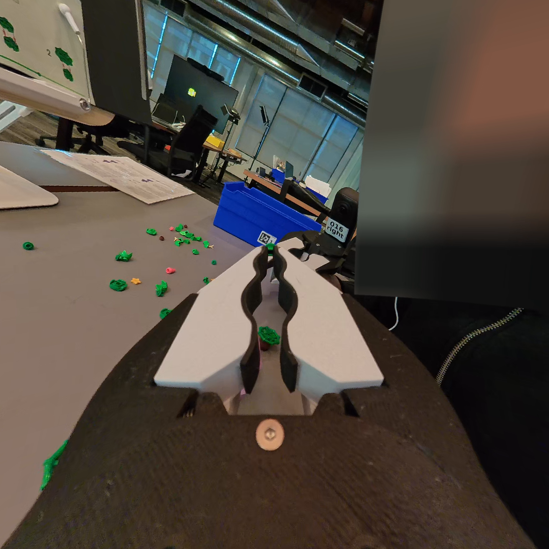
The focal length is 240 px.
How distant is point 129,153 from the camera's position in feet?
10.84

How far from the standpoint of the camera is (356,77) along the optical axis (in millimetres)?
4278

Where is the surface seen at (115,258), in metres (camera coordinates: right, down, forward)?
(-0.199, -0.020, 0.296)

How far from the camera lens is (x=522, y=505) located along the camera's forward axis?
0.638 ft

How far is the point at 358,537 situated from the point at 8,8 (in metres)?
0.41

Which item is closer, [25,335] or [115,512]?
[115,512]

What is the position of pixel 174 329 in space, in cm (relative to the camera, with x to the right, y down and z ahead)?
(-3.4, 1.8, 8.0)

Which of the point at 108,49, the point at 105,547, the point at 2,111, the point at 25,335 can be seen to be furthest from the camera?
the point at 108,49

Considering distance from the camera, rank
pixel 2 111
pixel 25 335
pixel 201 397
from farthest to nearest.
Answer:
pixel 2 111 > pixel 25 335 > pixel 201 397

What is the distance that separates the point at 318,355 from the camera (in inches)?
2.82

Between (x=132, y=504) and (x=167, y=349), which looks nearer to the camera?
(x=132, y=504)

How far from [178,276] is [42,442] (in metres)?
0.22

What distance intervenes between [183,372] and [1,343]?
18.9 cm

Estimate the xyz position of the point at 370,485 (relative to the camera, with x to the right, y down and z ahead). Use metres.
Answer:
(0.017, 0.039, 0.044)

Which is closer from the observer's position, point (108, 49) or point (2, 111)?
point (2, 111)

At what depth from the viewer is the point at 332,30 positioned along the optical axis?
3.65 metres

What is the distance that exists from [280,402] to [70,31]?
18.14 inches

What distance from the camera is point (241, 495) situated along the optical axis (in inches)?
1.67

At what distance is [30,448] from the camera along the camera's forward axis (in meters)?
0.13

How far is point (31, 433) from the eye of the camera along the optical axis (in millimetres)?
134

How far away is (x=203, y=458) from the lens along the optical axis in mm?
47

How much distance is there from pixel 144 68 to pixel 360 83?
210.66 inches
